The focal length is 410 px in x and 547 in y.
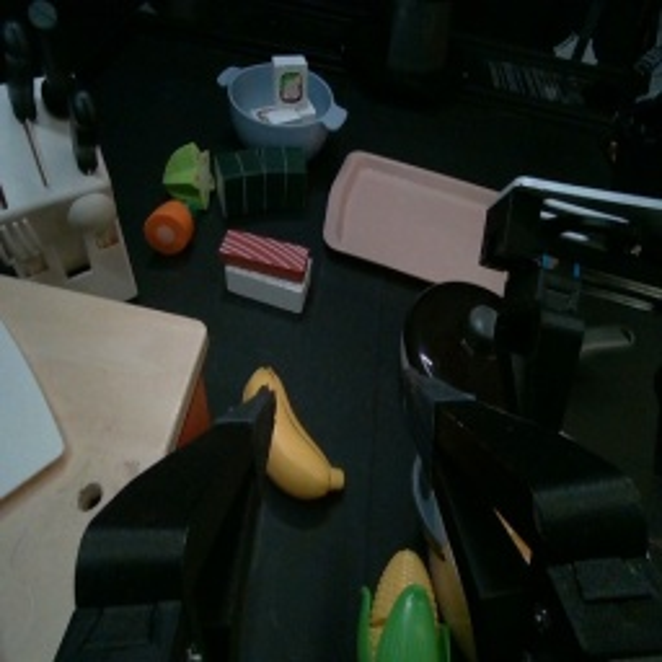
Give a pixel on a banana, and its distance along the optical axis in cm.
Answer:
(290, 435), 27.4 cm

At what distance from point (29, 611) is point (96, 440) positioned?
49 millimetres

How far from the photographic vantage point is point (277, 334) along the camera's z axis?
36.2cm

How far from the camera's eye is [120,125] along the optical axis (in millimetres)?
503

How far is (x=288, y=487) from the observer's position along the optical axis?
270 millimetres

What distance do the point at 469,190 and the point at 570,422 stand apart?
0.248 metres

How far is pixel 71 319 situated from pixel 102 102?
0.430 meters

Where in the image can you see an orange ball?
[169, 228]

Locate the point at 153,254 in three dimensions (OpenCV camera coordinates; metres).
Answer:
(-0.174, -0.058, 0.395)

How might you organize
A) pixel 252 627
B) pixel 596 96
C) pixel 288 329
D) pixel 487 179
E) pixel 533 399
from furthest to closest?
pixel 596 96
pixel 487 179
pixel 288 329
pixel 252 627
pixel 533 399

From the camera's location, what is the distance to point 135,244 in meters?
0.398

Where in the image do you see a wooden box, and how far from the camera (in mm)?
(78,389), 180 mm

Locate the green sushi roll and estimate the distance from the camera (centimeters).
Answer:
[254, 177], 41.2 centimeters

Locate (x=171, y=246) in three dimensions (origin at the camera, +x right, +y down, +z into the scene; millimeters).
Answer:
(-153, -62, 386)

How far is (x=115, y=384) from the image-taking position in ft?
0.602

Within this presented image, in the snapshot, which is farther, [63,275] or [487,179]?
[487,179]

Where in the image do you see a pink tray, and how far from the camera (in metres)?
(427, 221), 0.474 metres

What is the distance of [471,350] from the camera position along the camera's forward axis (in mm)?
315

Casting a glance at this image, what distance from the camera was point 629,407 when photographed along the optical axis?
0.368 metres

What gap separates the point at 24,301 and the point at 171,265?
192mm

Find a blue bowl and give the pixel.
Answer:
[277,138]

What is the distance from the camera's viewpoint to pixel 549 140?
2.013 ft

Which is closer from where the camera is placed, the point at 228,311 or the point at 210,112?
the point at 228,311
